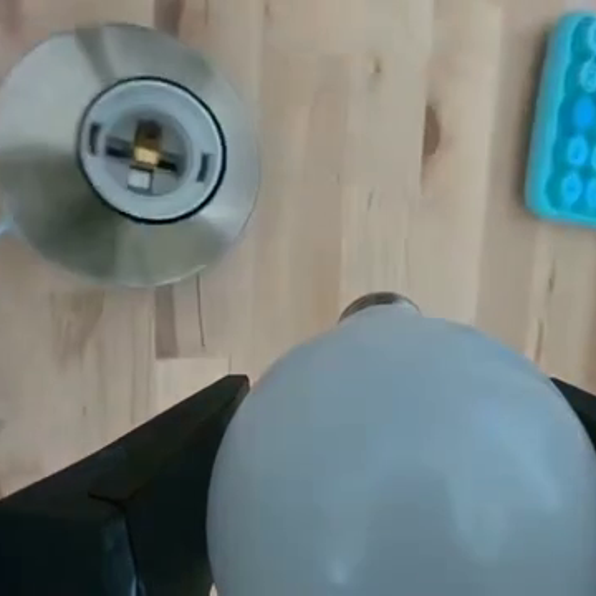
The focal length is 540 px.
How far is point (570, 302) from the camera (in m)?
0.340
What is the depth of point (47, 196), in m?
0.189
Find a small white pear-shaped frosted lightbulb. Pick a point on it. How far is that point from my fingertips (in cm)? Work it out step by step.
Where the fingertips would meet: pixel (395, 393), depth ≈ 10.9 cm
Small white pear-shaped frosted lightbulb: pixel (408, 482), depth ≈ 6.7 cm
Forward = object depth - fingertip depth = 6.7 - 10.9 = -4.2 cm
Right of the fingertips ≈ -0.2 cm
Down from the fingertips ≈ 0.4 cm
Straight-line distance = √(forward² + right² + down²) = √((-4.2)² + (-0.2)² + 0.4²) = 4.2 cm
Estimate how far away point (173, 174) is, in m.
0.207
